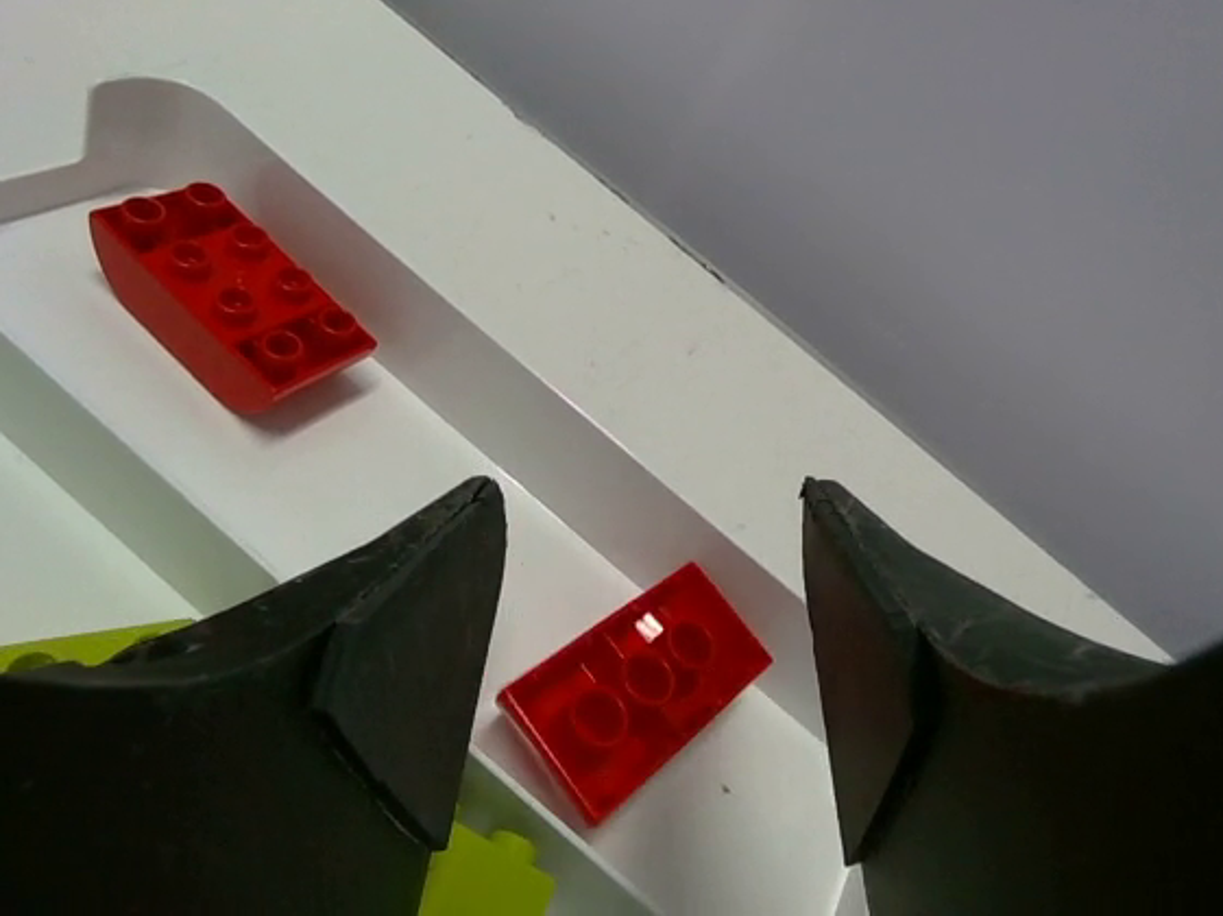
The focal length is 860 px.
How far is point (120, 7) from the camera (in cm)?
27.8
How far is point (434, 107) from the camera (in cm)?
33.1
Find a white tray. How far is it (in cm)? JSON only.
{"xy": [153, 507], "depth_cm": 16.1}
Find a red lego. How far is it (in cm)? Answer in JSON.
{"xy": [201, 273], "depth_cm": 20.0}
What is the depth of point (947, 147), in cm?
34.7
